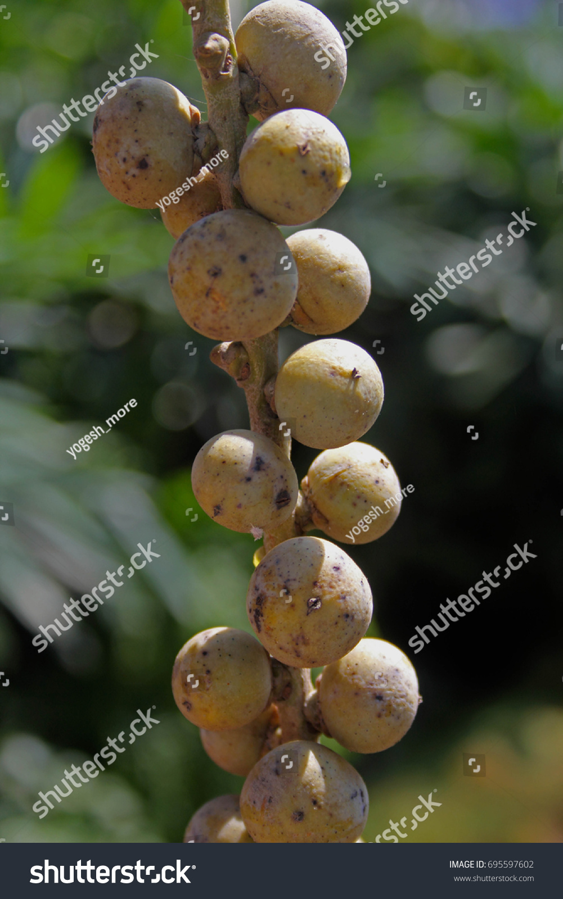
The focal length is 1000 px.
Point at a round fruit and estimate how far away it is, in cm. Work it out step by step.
Location: (309, 602)
Endpoints: (297, 537), (319, 664)
Span in the image = sqrt((319 - 297)^2 + (664 - 537)^2) = 129 px
Actual span: about 3.1 cm
Depth = focal length * actual span / span in the image = 1000 * 3.1 / 129 = 24.0 cm
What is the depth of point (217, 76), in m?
0.237
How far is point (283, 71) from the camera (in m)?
0.240
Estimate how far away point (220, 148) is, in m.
0.243
